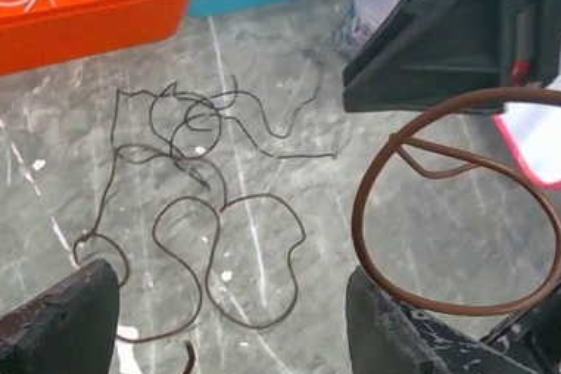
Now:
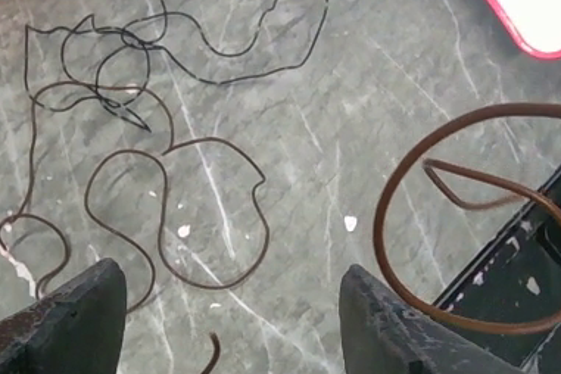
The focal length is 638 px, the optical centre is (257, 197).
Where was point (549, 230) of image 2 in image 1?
[536, 335]
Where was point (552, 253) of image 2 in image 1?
[537, 357]
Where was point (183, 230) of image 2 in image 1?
[226, 275]
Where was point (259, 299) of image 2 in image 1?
[282, 346]
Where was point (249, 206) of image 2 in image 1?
[283, 266]
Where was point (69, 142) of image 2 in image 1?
[143, 183]
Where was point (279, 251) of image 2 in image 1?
[304, 308]
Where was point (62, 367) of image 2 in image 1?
on the gripper
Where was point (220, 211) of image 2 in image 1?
[258, 265]
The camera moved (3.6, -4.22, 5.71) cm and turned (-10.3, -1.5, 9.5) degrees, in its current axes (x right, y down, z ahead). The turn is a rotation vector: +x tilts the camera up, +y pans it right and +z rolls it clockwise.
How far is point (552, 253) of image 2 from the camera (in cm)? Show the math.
In image 1: (537, 357)
Lens distortion: small
With the camera's turn undone = (537, 357) rotated by (10.3, 1.5, -9.5) degrees = (564, 192)
Parallax in y = 192 - 253 = -61 px
Pixels from centre = 192 - 197 = -5 px
Depth = (focal length · move down - pixels from centre · move ahead) / parallax = (638 · (-4.22) - (-5) · 5.71) / (-61) = (-2692.36 - (-28.55)) / (-61) = -2663.81 / (-61) = 43.7 cm
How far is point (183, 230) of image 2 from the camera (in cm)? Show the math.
In image 1: (226, 275)
Lens distortion: small
With the camera's turn undone = (226, 275) rotated by (10.3, 1.5, -9.5) degrees = (247, 163)
Parallax in y = 163 - 230 = -67 px
Pixels from centre = 163 - 197 = -34 px
Depth = (focal length · move down - pixels from centre · move ahead) / parallax = (638 · (-4.22) - (-34) · 5.71) / (-67) = (-2692.36 - (-194.14)) / (-67) = -2498.22 / (-67) = 37.3 cm
